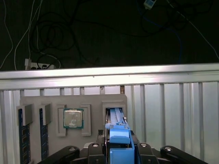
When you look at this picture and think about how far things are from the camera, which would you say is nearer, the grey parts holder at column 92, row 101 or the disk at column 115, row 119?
disk
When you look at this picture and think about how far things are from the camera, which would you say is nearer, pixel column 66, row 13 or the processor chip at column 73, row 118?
processor chip at column 73, row 118
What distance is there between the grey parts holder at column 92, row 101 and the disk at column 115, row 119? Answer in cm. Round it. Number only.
10
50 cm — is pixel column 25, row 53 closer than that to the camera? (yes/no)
no
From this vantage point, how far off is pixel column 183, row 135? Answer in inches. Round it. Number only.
11
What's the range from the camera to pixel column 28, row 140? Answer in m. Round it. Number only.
0.26
